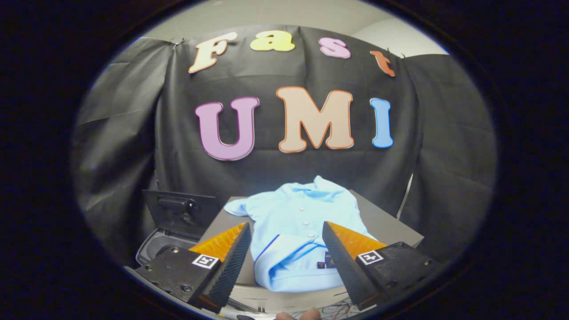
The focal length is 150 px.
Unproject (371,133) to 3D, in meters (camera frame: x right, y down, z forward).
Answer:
(0.392, -0.176, 0.588)

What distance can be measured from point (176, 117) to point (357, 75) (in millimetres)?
885

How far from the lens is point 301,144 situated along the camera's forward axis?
56.7cm

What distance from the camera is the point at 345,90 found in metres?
0.523

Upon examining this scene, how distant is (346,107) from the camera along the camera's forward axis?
0.539 metres

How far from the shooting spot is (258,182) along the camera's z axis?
606 millimetres

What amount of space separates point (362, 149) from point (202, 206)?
0.681m

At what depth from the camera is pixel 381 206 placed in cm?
70.8

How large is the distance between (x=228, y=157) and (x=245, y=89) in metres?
0.335

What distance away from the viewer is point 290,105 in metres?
0.521

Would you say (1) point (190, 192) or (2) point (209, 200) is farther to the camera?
(1) point (190, 192)

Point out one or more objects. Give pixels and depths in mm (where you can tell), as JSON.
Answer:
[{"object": "pale plain wall", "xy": [275, 13]}, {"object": "black cloth wall", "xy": [284, 169], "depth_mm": 598}, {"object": "blue shirt", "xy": [298, 235]}, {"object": "small square black-and-white marker", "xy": [205, 261], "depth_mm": 58}, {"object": "grey desk", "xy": [386, 226]}]

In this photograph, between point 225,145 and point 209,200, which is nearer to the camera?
point 209,200

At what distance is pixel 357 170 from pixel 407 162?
0.388 metres

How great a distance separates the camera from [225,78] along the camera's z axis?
0.476 metres

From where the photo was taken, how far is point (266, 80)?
494mm

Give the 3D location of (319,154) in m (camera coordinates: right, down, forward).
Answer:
(0.131, -0.056, 0.591)

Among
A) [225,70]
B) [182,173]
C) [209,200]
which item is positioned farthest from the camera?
[182,173]
